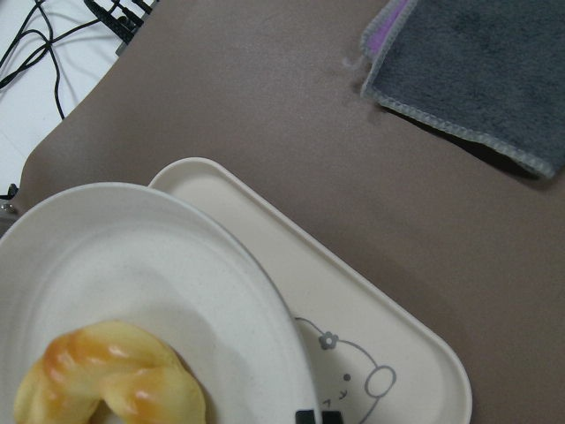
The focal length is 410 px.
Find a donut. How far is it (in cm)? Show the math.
Position in the image: (112, 362)
Edges: (27, 372), (188, 372)
Size in the image = 188 - 27 = 161 px
Physical size ≈ 7.2 cm
Depth = focal length × physical size / size in the image = 410 × 7.2 / 161 = 18.3 cm
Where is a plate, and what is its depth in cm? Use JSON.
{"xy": [107, 251], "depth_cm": 20.4}
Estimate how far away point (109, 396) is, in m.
0.17
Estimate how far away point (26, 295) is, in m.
0.21
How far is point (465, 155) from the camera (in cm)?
22.2
